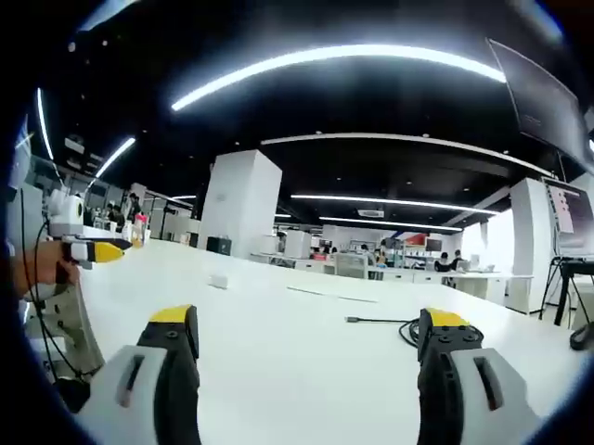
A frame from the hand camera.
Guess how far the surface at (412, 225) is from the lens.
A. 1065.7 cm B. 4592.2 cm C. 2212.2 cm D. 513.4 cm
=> D.
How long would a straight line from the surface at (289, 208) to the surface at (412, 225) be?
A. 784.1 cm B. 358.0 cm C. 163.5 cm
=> B.
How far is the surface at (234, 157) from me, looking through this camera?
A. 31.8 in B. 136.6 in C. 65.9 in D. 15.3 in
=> B.
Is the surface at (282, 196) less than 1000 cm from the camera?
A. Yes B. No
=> A.
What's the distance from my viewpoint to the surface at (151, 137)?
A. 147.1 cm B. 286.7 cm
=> B.
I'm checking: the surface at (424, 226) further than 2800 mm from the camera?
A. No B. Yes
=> B.
